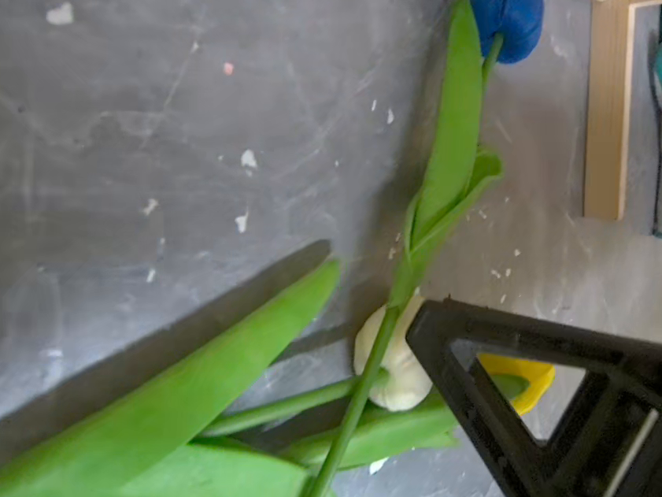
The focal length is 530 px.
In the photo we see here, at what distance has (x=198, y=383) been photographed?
14.9cm

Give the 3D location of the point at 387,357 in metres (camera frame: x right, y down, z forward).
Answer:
(0.021, 0.036, 0.187)

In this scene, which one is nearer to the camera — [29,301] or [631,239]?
[29,301]

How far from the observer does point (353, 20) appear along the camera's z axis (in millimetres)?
181

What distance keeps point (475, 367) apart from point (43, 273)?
12.5 cm

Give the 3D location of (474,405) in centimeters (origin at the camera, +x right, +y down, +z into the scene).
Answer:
(4.5, 4.5, 15.9)

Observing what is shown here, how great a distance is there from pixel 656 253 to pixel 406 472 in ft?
1.272

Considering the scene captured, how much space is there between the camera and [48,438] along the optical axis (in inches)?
5.17

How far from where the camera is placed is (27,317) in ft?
0.411

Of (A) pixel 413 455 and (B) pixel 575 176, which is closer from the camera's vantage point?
(A) pixel 413 455

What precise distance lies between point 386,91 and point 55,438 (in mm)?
144

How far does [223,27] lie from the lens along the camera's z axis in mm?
149

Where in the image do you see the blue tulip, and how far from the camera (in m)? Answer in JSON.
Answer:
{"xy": [508, 3], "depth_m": 0.203}

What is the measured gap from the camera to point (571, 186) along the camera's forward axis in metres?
0.323

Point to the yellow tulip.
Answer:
(521, 383)

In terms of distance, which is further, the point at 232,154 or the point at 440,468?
the point at 440,468

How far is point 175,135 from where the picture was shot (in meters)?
0.144

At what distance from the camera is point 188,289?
0.493 feet

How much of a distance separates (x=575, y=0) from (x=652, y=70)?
0.535 feet
